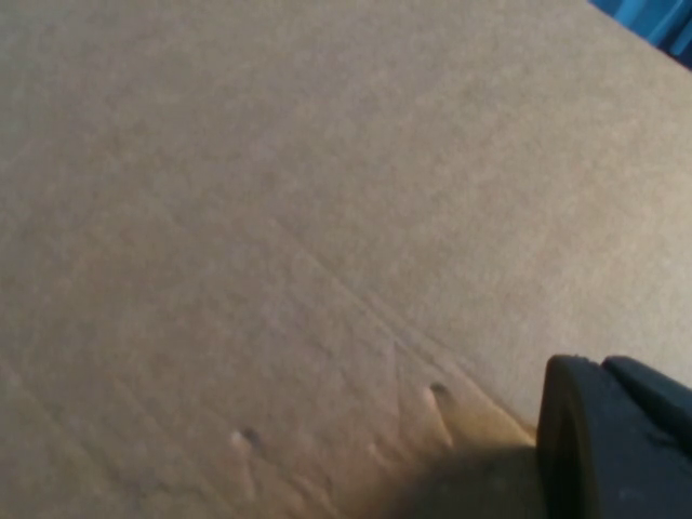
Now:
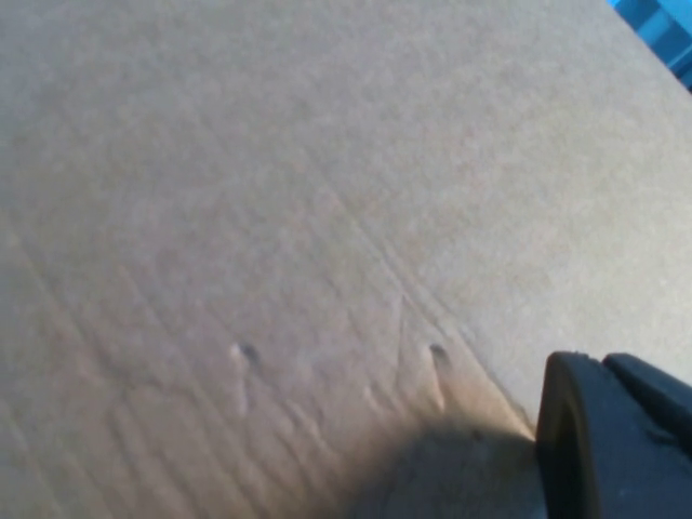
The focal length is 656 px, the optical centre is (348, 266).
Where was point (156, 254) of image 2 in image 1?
[147, 360]
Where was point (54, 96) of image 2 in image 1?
[33, 232]
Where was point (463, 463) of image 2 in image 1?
[481, 498]
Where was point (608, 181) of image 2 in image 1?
[592, 172]
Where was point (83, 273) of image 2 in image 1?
[83, 394]
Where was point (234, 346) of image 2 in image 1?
[234, 433]
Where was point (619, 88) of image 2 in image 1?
[589, 72]
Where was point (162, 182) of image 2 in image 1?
[144, 288]
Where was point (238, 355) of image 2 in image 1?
[239, 440]
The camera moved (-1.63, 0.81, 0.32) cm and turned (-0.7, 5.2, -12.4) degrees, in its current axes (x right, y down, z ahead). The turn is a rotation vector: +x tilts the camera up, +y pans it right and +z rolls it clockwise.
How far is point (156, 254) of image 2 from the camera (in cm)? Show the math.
In image 1: (147, 360)
Lens distortion: small
Corrected for the turn = (147, 360) rotated by (0.7, -5.2, 12.4) degrees = (65, 302)
Parallax in x = 65 − 156 = -91 px
Pixels from centre = 65 − 348 = -283 px
Depth = (focal length × move right − pixels from centre × move ahead) / parallax = (656 × (-1.63) − (-283) × 0.32) / (-91) = (-1069.28 − (-90.56)) / (-91) = -978.72 / (-91) = 10.8 cm
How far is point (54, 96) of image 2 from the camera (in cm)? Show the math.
In image 1: (33, 232)
Lens distortion: small
Corrected for the turn = (33, 232) rotated by (0.7, -5.2, 12.4) degrees = (-27, 145)
Parallax in x = -27 − 54 = -81 px
Pixels from centre = -27 − 348 = -375 px
Depth = (focal length × move right − pixels from centre × move ahead) / parallax = (656 × (-1.63) − (-375) × 0.32) / (-81) = (-1069.28 − (-120)) / (-81) = -949.28 / (-81) = 11.7 cm
